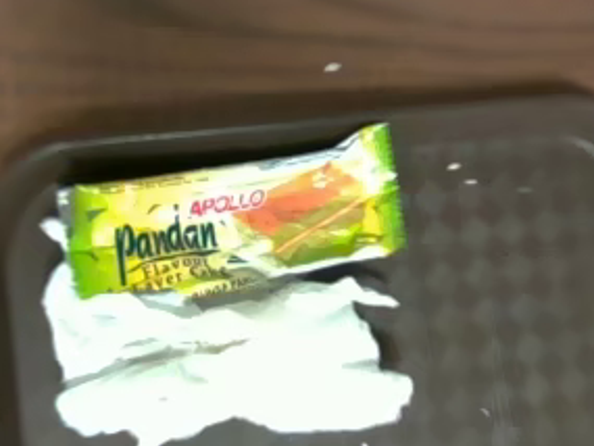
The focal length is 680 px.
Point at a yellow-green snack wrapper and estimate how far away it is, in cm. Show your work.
Location: (194, 234)
Endpoints: (70, 255), (397, 189)
Size in the image = sqrt((397 - 70)^2 + (255 - 189)^2) = 334 px
Actual size: about 13.6 cm
Depth = focal length * actual size / size in the image = 680 * 13.6 / 334 = 27.7 cm
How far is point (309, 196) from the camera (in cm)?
27.8
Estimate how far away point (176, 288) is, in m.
0.268
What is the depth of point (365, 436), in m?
0.284
